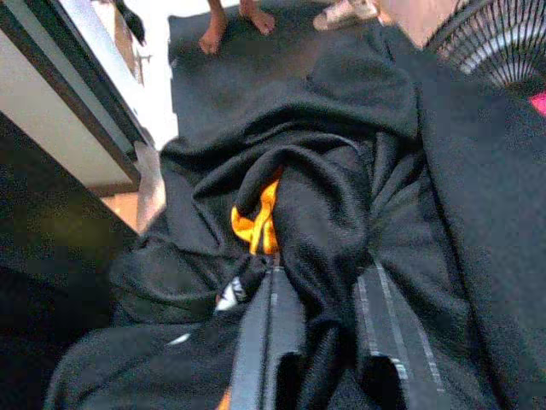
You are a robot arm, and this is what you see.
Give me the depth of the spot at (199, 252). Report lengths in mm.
Roughly 133 millimetres from the viewpoint.

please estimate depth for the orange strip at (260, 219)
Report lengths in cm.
Depth: 13.7 centimetres.

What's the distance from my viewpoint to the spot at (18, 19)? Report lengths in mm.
Maybe 675 millimetres.

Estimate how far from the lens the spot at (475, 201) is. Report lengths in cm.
Roughly 9.7 centimetres.

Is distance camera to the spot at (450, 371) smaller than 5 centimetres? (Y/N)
N.

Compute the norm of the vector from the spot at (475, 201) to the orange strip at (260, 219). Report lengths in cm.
Estimated: 7.4 centimetres.

